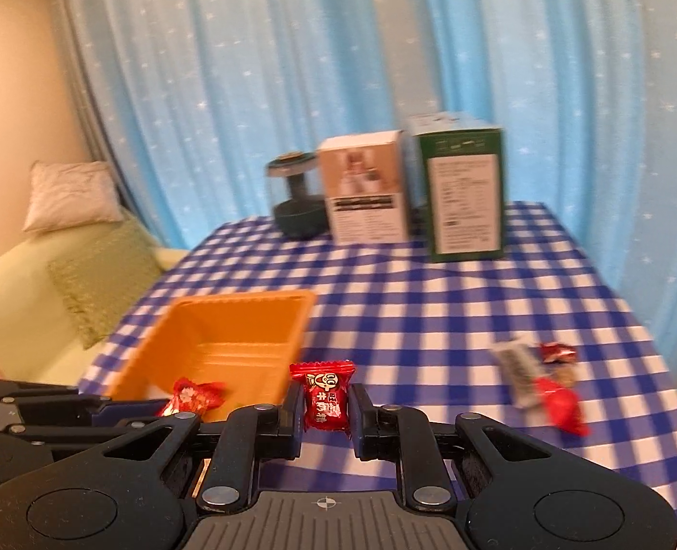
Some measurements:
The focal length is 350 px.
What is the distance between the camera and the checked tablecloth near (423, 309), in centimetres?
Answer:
The checked tablecloth near (423, 309) is at a depth of 46.2 cm.
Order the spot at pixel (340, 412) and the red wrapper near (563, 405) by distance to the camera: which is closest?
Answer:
When the spot at pixel (340, 412) and the red wrapper near (563, 405) are compared by distance to the camera, the closer is the spot at pixel (340, 412).
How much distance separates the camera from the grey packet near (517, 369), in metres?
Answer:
From the lens, the grey packet near (517, 369) is about 0.325 m away.
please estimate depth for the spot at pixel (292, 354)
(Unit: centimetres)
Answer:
The distance between the lens and the spot at pixel (292, 354) is 34.4 cm.
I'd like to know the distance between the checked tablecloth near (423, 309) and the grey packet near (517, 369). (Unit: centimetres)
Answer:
The direct distance between the checked tablecloth near (423, 309) and the grey packet near (517, 369) works out to 16.1 cm.
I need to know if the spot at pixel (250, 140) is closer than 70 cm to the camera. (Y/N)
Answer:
N.
